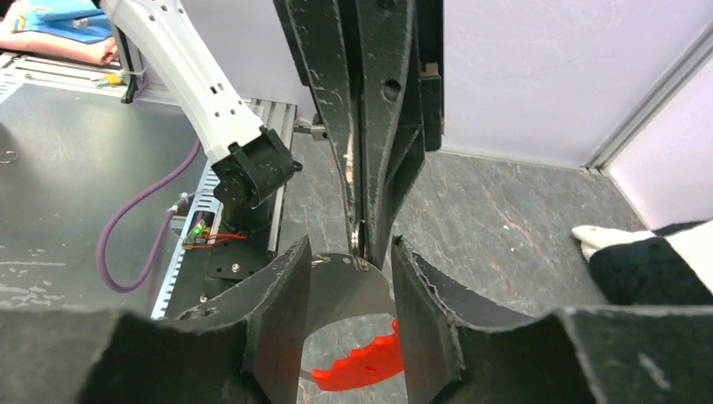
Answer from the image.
Estimate the real-world distance between the spot at (x=699, y=124) and the spot at (x=576, y=45).
27.0cm
whats closer to the camera the spot at (x=694, y=166) or the spot at (x=361, y=373)
the spot at (x=361, y=373)
Which of these two is further from the camera: the spot at (x=356, y=342), the spot at (x=576, y=45)?
the spot at (x=576, y=45)
Out of the spot at (x=396, y=362) and the spot at (x=626, y=223), which one is the farther away?
the spot at (x=626, y=223)
Give me the depth of the spot at (x=699, y=124).
66.2cm
